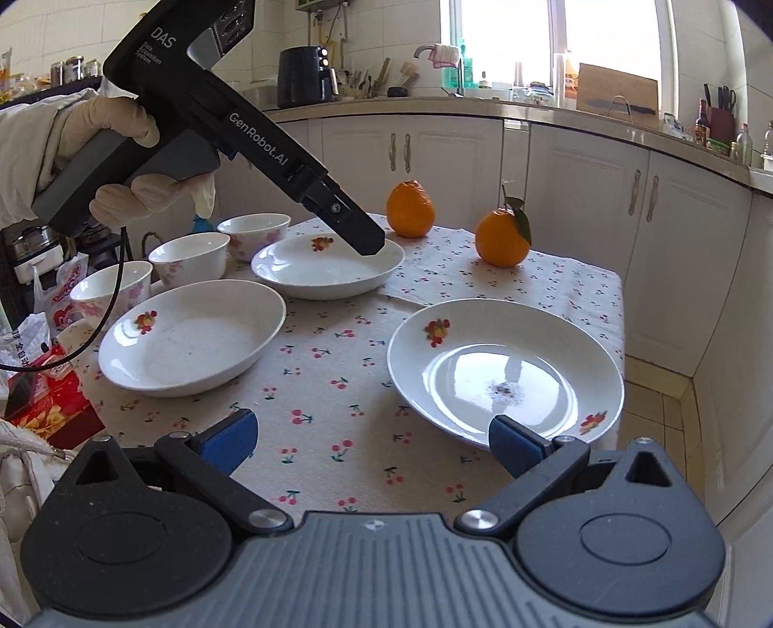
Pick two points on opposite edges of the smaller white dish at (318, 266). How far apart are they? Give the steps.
Physical size ≈ 17.3 cm
Edge pixels: (253, 271), (402, 261)
Size in the image = √((402 − 253)² + (271 − 261)²) = 149 px
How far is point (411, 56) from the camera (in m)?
1.378
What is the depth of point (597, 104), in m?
0.999
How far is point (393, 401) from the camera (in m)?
0.262
